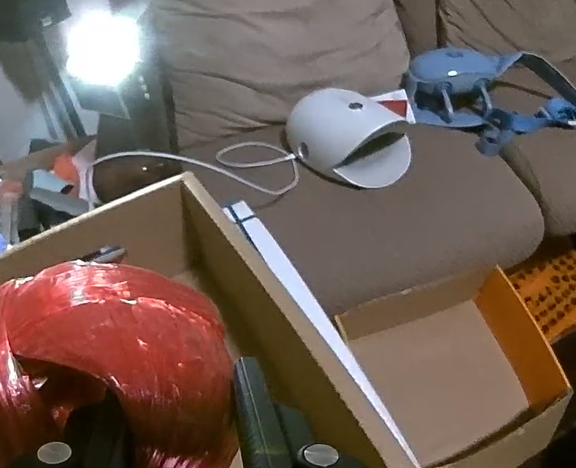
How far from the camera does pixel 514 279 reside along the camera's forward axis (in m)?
0.914

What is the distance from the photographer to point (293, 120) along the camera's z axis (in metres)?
0.787

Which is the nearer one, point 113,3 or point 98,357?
point 98,357

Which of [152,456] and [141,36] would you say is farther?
[141,36]

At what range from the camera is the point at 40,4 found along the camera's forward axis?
82.2 cm

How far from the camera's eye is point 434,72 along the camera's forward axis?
0.843 meters

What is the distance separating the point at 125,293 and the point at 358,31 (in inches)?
36.82

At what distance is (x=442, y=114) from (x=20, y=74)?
110.0 centimetres

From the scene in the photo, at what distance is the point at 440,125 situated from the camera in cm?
85.9

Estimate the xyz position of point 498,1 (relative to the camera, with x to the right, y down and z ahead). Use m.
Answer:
(0.595, -0.599, 0.980)

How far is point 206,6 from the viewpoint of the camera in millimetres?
819

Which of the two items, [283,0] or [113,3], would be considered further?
[113,3]

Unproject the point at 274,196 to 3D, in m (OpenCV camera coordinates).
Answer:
(-0.021, -0.060, 0.728)

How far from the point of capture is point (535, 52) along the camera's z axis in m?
1.032

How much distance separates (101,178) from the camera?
20.96 inches

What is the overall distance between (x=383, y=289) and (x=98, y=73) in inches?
20.88

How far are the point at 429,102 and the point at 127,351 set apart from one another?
896 mm

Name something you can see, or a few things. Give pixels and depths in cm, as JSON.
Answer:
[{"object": "box", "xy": [271, 307], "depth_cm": 29.4}, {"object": "blue harness", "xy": [474, 88], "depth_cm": 84.6}, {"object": "brown sofa", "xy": [378, 206], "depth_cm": 70.1}]
